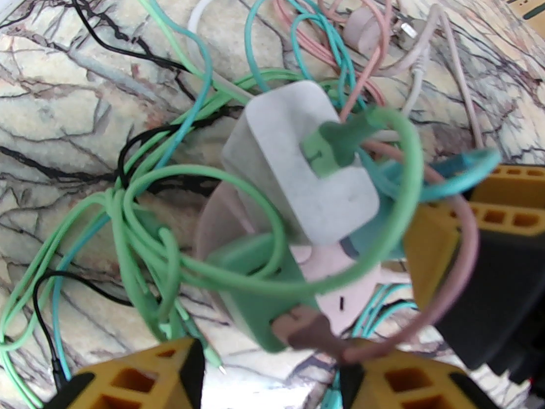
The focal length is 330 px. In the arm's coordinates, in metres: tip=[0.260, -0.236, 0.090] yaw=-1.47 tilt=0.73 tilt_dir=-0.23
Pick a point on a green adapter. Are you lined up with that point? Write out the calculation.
Green adapter: at (261, 313)
Spot straight below the gripper: (250, 336)
Gap right in the picture: about 0.004 m
Gap up in the picture: about 0.008 m
Picture right, in the arm's axes = (cos(yaw), sin(yaw)) = (cos(-1.47), sin(-1.47)) = (0.101, -0.995)
Picture up, in the arm's axes = (-sin(yaw), cos(yaw)) = (0.995, 0.101)
Move = gap right * picture right + gap up * picture up = 0.004 * (0.101, -0.995) + 0.008 * (0.995, 0.101) = (0.008, -0.003) m
Target = tip + move = (0.260, -0.236) + (0.008, -0.003) = (0.268, -0.239) m
Distance to move = sqrt(0.008^2 + (-0.003)^2) = 0.009 m
Lined up (within 0.02 m)? 0.009 < 0.02, so yes
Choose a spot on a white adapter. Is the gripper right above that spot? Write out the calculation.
White adapter: at (302, 170)
Spot straight below the gripper: (250, 336)
Gap right in the picture: about 0.014 m
Gap up in the picture: about 0.054 m
Picture right, in the arm's axes = (cos(yaw), sin(yaw)) = (cos(-1.47), sin(-1.47)) = (0.101, -0.995)
Picture up, in the arm's axes = (-sin(yaw), cos(yaw)) = (0.995, 0.101)
Move = gap right * picture right + gap up * picture up = 0.014 * (0.101, -0.995) + 0.054 * (0.995, 0.101) = (0.055, -0.008) m
Target = tip + move = (0.260, -0.236) + (0.055, -0.008) = (0.315, -0.244) m
Distance to move = sqrt(0.055^2 + (-0.008)^2) = 0.056 m
Lined up (within 0.02 m)? 0.056 >= 0.02, so no
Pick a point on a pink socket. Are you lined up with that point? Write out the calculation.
Pink socket: at (352, 301)
Spot straight below the gripper: (250, 336)
Gap right in the picture: about 0.067 m
Gap up in the picture: about 0.002 m
Picture right, in the arm's axes = (cos(yaw), sin(yaw)) = (cos(-1.47), sin(-1.47)) = (0.101, -0.995)
Picture up, in the arm's axes = (-sin(yaw), cos(yaw)) = (0.995, 0.101)
Move = gap right * picture right + gap up * picture up = 0.067 * (0.101, -0.995) + 0.002 * (0.995, 0.101) = (0.009, -0.066) m
Target = tip + move = (0.260, -0.236) + (0.009, -0.066) = (0.269, -0.302) m
Distance to move = sqrt(0.009^2 + (-0.066)^2) = 0.067 m
Lined up (within 0.02 m)? 0.067 >= 0.02, so no
